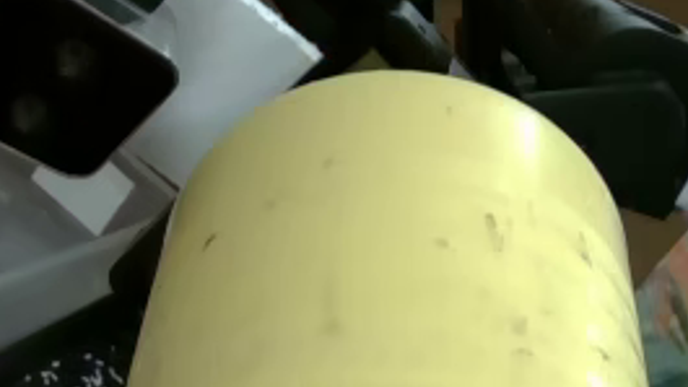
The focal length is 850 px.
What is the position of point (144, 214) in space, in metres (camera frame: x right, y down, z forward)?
(-0.168, 0.019, 0.724)

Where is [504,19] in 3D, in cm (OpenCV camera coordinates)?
(4.9, -5.2, 25.8)

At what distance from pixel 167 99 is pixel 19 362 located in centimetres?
43.4

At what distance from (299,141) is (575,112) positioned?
0.529ft

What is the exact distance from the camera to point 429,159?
0.103 m

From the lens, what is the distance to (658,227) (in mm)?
885

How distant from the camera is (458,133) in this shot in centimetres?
10.7

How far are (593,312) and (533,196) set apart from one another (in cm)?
1.6

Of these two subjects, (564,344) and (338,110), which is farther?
(338,110)

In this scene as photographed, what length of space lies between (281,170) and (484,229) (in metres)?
0.027

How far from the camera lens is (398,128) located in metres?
0.107

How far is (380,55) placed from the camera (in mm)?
195

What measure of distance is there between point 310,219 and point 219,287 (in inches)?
0.51

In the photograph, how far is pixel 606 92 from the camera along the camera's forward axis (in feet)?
0.824

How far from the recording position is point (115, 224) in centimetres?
73.5

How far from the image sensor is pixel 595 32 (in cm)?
25.7

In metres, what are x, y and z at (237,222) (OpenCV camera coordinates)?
(-0.013, 0.004, 0.104)

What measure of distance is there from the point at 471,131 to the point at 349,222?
22mm

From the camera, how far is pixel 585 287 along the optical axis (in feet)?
0.326
